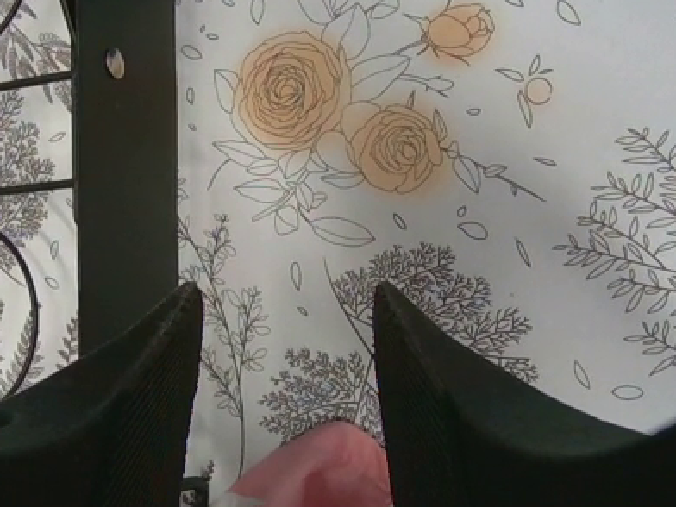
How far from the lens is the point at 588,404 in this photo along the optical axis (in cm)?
19.3

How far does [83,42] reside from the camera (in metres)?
0.16

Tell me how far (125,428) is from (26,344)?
19.2cm

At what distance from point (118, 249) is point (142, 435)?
9.7 cm

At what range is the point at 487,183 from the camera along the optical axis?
200 mm

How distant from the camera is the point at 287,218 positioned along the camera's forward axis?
0.22 meters

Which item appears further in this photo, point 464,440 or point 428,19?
point 428,19

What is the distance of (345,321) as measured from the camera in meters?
0.21

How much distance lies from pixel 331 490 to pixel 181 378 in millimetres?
101

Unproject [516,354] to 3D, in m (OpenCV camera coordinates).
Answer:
(0.050, 0.028, 0.199)

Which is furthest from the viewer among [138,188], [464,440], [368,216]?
[368,216]

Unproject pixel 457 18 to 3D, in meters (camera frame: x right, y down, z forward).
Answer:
(0.036, -0.071, 0.202)

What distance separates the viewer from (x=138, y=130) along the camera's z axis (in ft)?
0.61

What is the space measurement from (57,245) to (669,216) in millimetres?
201

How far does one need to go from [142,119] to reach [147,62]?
0.02 meters

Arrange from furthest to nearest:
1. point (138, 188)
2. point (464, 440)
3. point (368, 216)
point (368, 216)
point (138, 188)
point (464, 440)

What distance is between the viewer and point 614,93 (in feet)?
0.62

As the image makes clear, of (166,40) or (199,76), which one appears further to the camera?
(199,76)

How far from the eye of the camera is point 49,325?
0.805 feet

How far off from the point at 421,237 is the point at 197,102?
89 mm

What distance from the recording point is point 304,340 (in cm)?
21.7

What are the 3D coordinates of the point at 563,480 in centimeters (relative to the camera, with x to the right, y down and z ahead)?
(1.5, 1.5, 4.8)

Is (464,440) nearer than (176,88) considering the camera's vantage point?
Yes
